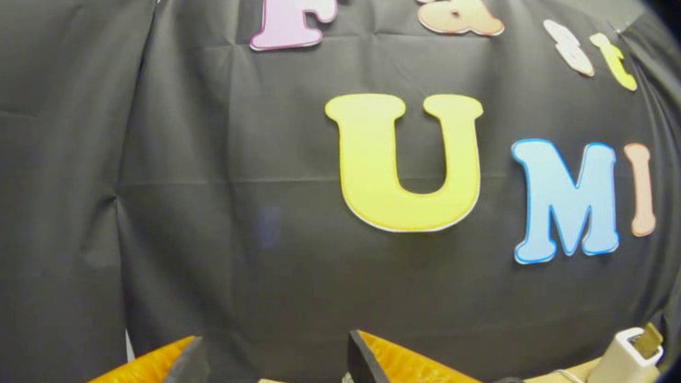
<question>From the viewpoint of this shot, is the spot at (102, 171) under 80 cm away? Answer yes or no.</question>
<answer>Yes.</answer>
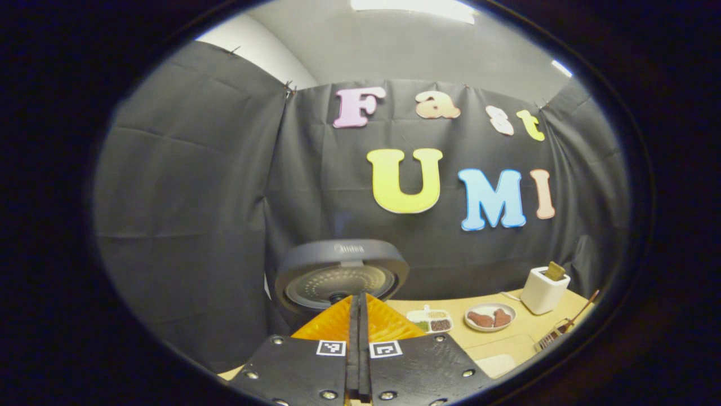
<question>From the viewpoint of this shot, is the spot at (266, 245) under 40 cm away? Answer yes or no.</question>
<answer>No.</answer>
